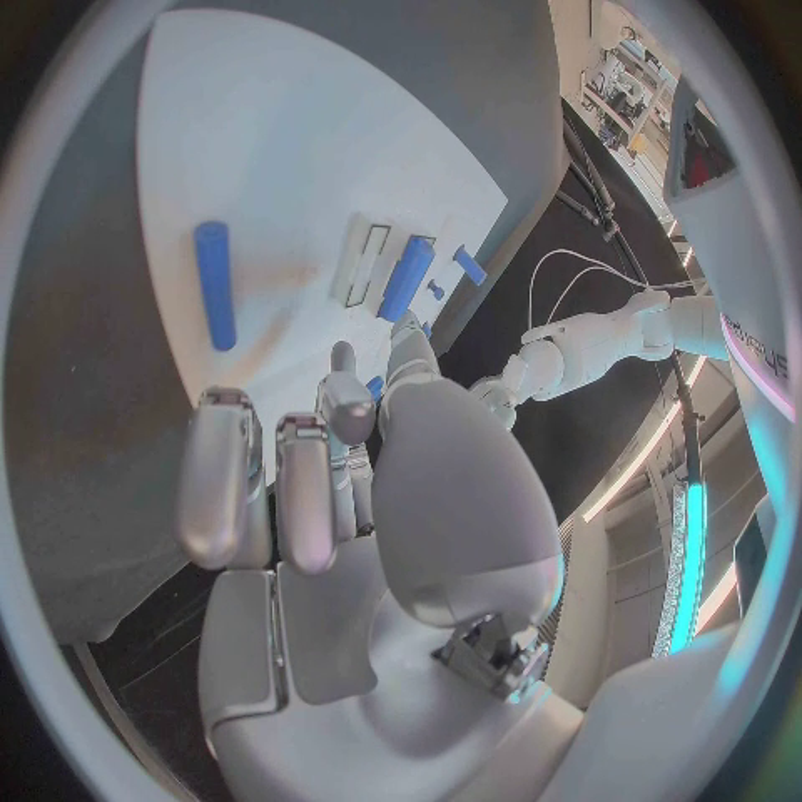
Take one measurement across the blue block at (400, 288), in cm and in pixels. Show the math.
Physical size ≈ 6.2 cm
Edges: (386, 317), (425, 240)
Size in pixels = √((425 - 386)² + (317 - 240)²) = 86 px
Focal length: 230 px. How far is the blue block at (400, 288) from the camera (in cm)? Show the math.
Depth = focal length · physical size / size in pixels = 230 · 6.2 / 86 = 16.6 cm
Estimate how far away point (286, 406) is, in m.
0.211
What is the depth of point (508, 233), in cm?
39.5
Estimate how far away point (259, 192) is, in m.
0.071
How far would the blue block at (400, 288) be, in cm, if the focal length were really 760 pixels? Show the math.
Depth = focal length · physical size / size in pixels = 760 · 6.2 / 86 = 54.8 cm
